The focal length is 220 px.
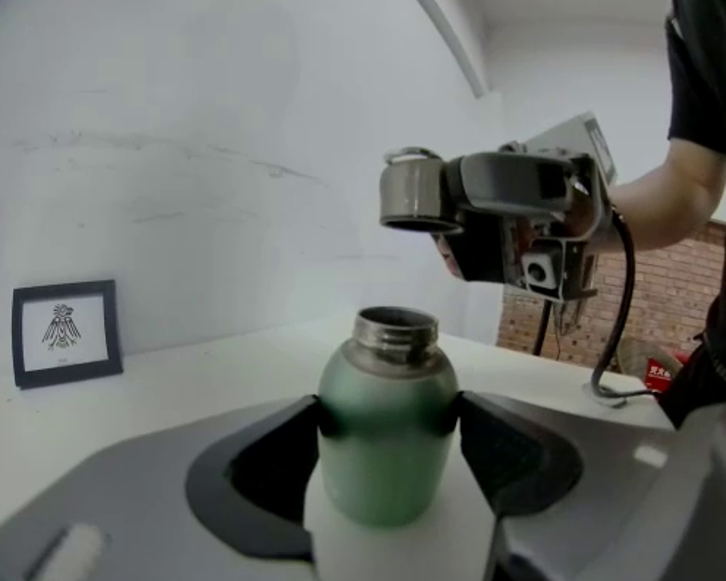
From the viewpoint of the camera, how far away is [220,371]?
0.793 feet

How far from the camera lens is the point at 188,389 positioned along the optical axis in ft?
0.646

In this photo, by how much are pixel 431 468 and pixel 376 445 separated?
3.9cm

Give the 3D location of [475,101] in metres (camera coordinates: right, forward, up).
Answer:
(0.781, 1.181, 1.367)

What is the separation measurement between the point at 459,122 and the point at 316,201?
1.100 meters

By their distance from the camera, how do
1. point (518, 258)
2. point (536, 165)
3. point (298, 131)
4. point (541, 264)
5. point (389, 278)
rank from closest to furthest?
point (536, 165)
point (541, 264)
point (518, 258)
point (298, 131)
point (389, 278)

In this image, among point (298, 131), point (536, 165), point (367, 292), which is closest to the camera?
point (536, 165)

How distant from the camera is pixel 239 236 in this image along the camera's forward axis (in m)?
0.332

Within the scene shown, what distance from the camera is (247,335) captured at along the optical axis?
0.354m

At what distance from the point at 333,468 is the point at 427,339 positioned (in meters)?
0.088

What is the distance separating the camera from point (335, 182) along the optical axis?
0.455 meters

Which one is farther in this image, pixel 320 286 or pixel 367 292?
pixel 367 292

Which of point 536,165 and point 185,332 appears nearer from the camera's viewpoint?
point 536,165

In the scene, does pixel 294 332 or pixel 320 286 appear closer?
pixel 294 332

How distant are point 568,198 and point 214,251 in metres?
0.400

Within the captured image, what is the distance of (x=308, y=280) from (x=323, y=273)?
40mm

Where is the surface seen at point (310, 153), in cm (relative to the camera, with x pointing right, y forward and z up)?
(-10.8, 39.6, 27.1)

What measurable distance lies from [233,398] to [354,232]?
423mm

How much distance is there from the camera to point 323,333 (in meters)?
0.404

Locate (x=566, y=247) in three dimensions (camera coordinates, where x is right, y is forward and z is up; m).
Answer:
(0.143, 0.118, 0.031)

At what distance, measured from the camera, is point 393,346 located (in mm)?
93

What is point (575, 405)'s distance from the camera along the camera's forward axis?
0.174 m

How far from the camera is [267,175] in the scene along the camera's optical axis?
345 mm
